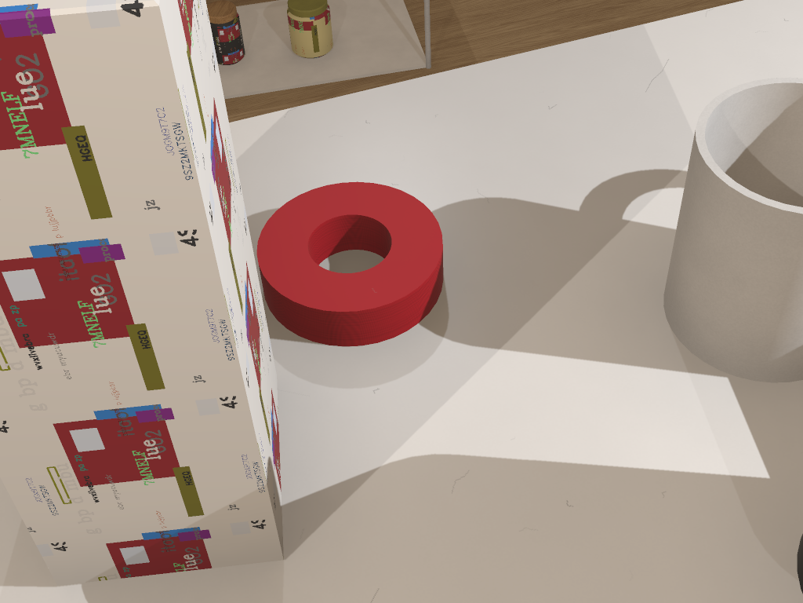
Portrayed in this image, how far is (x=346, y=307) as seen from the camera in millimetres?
402

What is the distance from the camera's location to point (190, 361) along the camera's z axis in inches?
11.05

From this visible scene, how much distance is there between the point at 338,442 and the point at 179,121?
181 mm

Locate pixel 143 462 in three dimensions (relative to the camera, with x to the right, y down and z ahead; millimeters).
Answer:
(-71, 44, 309)

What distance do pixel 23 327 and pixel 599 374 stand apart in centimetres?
21.1

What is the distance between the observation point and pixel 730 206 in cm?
35.2

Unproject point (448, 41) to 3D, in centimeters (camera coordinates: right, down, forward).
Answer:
(9.1, -50.5, 217.4)

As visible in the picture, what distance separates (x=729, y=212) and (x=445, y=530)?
135 millimetres

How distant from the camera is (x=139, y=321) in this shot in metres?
0.27

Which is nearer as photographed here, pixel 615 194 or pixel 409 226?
pixel 409 226

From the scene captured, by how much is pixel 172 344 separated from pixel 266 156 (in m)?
0.23

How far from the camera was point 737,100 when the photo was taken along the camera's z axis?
1.256 ft

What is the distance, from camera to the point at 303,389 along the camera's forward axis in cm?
40.1

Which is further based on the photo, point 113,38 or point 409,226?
point 409,226

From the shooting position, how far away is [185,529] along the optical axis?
0.34 meters

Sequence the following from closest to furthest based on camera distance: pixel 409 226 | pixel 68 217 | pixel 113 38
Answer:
pixel 113 38
pixel 68 217
pixel 409 226

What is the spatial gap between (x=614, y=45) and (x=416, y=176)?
133 millimetres

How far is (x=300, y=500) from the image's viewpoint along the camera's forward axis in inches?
14.54

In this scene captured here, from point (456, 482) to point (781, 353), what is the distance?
0.394 ft

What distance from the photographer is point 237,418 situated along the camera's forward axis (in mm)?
299

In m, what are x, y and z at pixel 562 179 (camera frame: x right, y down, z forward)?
(0.068, -0.052, 0.474)

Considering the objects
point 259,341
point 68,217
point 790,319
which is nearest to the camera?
point 68,217
